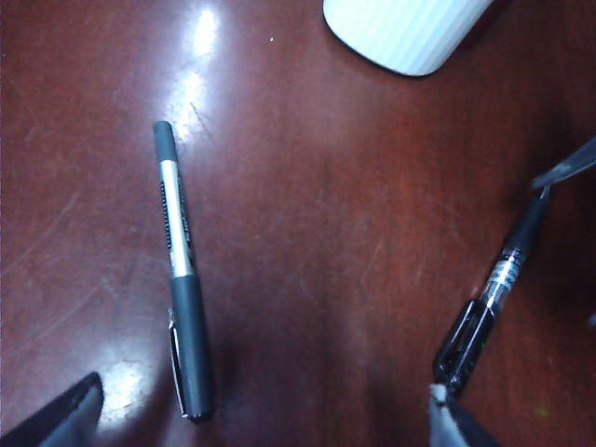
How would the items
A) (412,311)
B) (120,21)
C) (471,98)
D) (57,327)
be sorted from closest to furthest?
(57,327) < (412,311) < (120,21) < (471,98)

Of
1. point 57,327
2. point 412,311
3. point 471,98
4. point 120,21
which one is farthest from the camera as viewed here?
point 471,98

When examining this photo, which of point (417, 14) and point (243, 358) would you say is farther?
point (417, 14)

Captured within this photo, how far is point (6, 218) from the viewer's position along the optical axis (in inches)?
7.31

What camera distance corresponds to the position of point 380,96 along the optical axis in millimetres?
252

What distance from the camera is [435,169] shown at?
9.52 inches

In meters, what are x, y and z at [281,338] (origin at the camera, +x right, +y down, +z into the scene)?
(-0.011, 0.052, 0.192)

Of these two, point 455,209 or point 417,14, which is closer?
point 417,14

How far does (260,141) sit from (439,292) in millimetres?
122

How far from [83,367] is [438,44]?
23.3cm

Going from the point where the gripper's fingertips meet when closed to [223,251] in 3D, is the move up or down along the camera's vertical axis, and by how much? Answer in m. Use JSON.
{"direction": "up", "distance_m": 0.025}

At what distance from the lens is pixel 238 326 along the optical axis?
0.624ft

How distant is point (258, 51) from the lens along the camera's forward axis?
24.5cm

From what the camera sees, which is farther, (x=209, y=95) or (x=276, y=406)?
(x=209, y=95)

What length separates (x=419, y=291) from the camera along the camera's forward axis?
0.702 feet

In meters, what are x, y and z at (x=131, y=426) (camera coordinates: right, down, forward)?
(-0.069, 0.080, 0.169)

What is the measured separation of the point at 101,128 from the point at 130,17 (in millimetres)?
73

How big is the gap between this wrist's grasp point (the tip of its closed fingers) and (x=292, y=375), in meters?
0.097

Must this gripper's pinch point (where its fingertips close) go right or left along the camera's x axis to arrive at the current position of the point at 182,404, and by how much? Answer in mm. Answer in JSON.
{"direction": "left", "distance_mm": 41}

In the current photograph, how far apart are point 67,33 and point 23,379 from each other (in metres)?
0.172

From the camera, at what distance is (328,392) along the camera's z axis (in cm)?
18.8

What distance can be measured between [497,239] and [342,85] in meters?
0.125

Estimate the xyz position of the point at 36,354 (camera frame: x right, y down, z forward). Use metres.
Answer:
(-0.108, 0.052, 0.170)

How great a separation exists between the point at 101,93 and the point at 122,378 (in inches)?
5.47

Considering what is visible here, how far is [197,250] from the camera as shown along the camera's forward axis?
198 mm

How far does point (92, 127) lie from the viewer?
0.684 feet

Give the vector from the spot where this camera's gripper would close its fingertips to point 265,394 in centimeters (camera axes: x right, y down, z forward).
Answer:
(-0.8, 3.5, 8.8)
